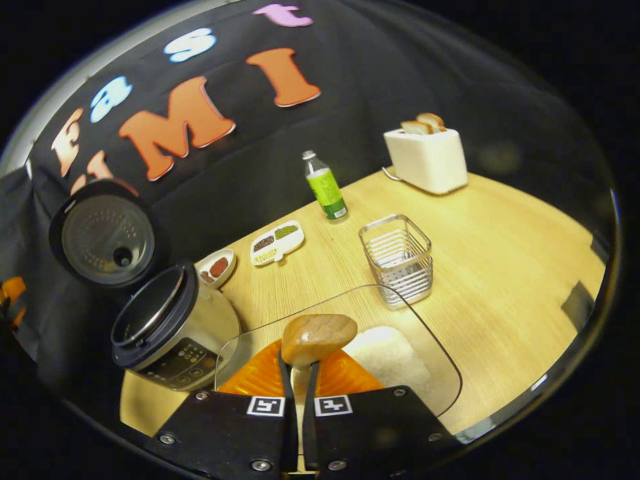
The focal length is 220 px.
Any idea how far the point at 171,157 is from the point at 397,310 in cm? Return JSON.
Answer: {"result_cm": 79.8}
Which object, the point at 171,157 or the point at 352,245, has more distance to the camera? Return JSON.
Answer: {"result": "point at 171,157"}
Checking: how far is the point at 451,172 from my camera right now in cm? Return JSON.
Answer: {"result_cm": 39.5}
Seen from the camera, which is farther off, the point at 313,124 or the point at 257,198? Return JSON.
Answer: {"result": "point at 257,198"}
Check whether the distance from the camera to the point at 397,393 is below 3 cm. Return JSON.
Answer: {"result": false}
